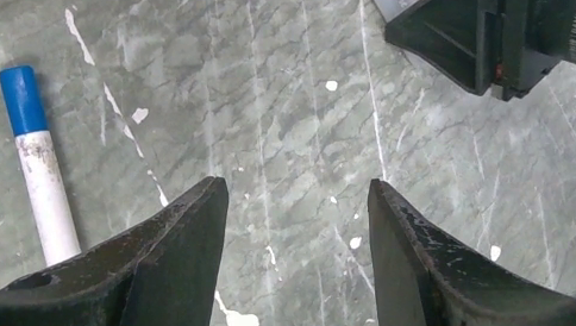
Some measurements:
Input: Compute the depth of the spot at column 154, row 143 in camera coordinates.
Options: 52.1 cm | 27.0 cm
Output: 27.0 cm
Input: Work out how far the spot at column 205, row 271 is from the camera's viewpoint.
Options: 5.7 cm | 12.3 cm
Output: 12.3 cm
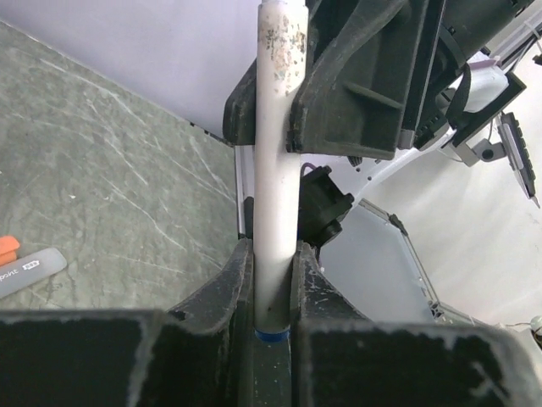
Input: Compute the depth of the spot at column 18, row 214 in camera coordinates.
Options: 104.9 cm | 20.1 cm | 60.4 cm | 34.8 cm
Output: 34.8 cm
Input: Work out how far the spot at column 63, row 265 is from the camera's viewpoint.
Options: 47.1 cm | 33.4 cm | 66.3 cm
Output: 33.4 cm
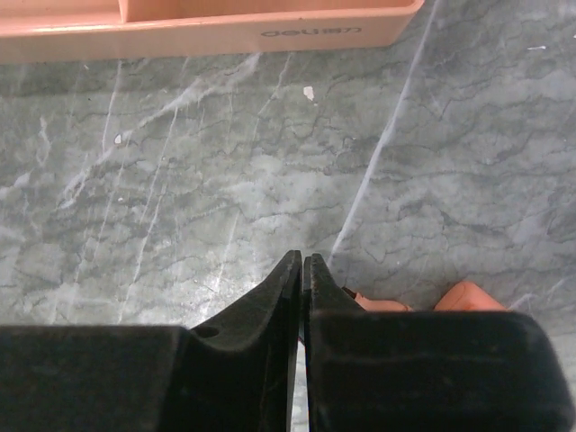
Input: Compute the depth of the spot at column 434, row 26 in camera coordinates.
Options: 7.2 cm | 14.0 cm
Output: 14.0 cm
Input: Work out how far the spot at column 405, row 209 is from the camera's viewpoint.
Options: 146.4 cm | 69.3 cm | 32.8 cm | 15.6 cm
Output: 15.6 cm
